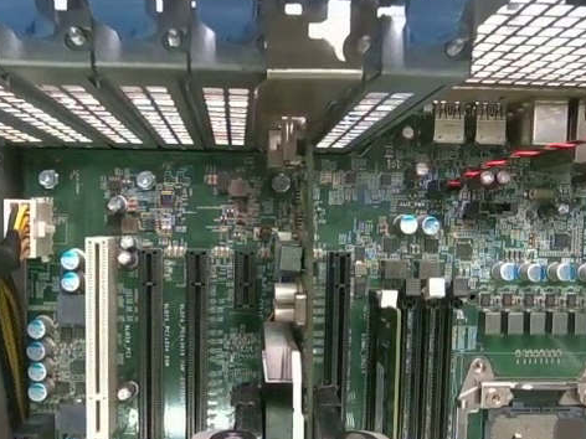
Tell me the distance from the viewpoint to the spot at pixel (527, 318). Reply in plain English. 8.8 inches.
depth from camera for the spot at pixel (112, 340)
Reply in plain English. I'd say 7.8 inches.
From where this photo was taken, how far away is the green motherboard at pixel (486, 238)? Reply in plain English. Maybe 8.9 inches.
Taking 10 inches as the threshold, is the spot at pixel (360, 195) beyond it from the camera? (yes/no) no
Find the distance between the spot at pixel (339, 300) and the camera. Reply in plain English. The spot at pixel (339, 300) sits about 8.4 inches away.
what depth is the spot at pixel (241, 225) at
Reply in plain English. The spot at pixel (241, 225) sits about 8.4 inches away.
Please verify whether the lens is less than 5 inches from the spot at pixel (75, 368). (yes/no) no
